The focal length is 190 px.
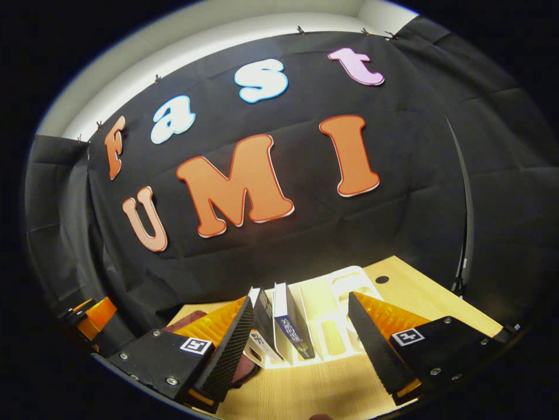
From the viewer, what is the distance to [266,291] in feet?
1.644

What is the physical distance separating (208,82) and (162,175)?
440mm

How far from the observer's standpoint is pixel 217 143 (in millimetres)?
566

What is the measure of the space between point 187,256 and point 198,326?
2.282 feet

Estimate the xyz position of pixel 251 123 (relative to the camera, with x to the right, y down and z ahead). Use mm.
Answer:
(-94, -317, 549)

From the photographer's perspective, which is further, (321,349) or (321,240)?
(321,240)

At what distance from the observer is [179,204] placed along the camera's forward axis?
2.036 feet

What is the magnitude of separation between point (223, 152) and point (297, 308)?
0.581 meters

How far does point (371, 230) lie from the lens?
0.655 metres

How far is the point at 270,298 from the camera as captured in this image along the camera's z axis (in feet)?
1.629

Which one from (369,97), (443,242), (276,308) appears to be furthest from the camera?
(443,242)

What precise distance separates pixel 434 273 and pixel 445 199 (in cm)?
44.9

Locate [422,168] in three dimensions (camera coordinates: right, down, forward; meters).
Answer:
(0.548, -0.187, 0.554)

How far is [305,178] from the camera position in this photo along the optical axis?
1.920 ft

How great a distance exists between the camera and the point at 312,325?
488mm

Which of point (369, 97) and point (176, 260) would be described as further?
point (176, 260)

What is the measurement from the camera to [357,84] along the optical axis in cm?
49.3

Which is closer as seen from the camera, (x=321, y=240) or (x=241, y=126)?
(x=241, y=126)

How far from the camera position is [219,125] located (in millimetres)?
553

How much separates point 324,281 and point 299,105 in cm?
62.9

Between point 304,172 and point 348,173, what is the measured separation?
14.7cm

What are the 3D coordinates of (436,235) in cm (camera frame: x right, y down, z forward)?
(70.4, 12.5, 61.8)

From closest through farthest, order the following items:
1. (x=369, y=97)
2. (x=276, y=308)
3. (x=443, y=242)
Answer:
1. (x=276, y=308)
2. (x=369, y=97)
3. (x=443, y=242)
